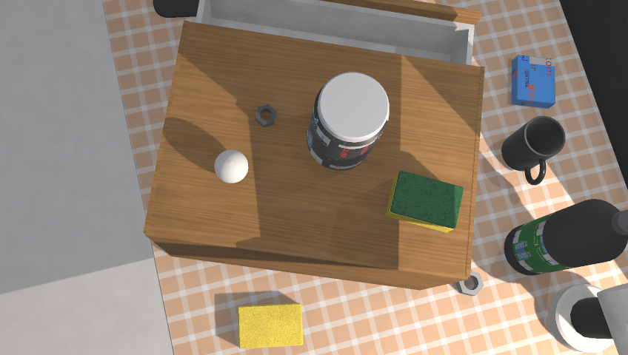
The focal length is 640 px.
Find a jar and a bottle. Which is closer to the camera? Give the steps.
Jar: at (346, 120), depth ≈ 71.8 cm
Bottle: at (568, 238), depth ≈ 87.9 cm
Comparison: 71.8 < 87.9
Answer: jar
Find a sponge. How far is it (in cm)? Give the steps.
Location: (424, 201)
Endpoints: (390, 192), (458, 210)
Apparent size = √((458 - 390)² + (210 - 192)²) = 70 px
Real size ≈ 8.9 cm
Depth = focal length · real size / apparent size = 640 · 8.9 / 70 = 81.4 cm
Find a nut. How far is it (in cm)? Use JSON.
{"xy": [475, 288], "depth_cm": 107.1}
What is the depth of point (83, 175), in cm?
192.5
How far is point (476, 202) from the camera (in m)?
1.122
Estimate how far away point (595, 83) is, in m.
1.172
